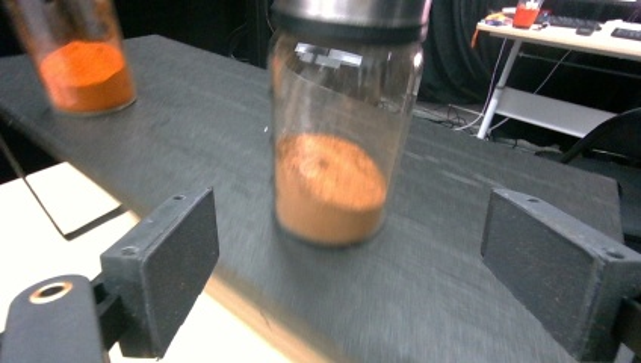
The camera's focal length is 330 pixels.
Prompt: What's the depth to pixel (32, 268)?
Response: The camera is 40.4 centimetres from pixel (32, 268).

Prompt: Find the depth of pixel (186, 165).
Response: 23.4 centimetres.

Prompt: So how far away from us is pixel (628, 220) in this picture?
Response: Around 85.0 centimetres.

